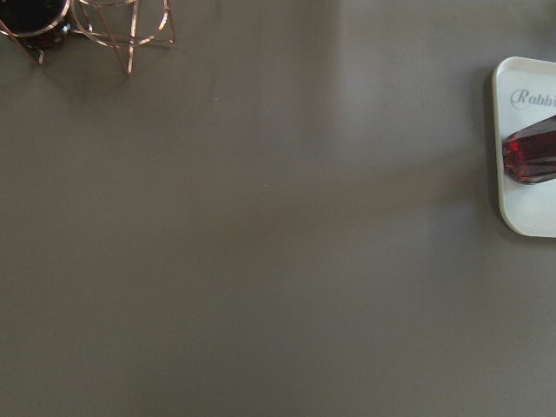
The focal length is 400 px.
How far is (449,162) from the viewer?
468 millimetres

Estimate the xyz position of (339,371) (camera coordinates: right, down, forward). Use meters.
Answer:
(0.062, 0.165, 0.415)

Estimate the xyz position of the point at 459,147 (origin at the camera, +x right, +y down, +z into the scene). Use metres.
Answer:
(0.211, -0.074, 0.472)

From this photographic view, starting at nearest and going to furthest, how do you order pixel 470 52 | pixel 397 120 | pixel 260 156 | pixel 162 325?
pixel 162 325 → pixel 260 156 → pixel 397 120 → pixel 470 52

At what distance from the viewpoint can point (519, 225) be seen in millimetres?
472

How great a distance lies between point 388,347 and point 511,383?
154mm

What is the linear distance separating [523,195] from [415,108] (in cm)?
16.7

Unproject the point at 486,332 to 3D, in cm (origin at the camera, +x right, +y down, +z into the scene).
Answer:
(23.4, 13.6, 45.3)

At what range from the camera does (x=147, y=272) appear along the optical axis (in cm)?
39.0

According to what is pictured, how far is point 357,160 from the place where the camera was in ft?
1.467

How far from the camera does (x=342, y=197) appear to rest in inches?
17.27

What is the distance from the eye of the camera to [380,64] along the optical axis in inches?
18.39

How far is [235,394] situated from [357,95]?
0.342 metres

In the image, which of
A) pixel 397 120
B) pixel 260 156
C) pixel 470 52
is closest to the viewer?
pixel 260 156

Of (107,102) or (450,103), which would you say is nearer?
(107,102)

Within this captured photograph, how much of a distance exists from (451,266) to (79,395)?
39.9 cm

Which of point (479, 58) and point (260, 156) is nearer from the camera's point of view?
point (260, 156)

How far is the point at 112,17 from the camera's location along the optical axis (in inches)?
16.26

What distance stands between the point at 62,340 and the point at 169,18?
0.333 metres

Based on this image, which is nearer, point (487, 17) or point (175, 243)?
point (175, 243)

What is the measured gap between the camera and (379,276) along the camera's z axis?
43.6 centimetres

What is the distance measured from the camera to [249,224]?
0.415m

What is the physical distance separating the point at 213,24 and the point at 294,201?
21.0cm
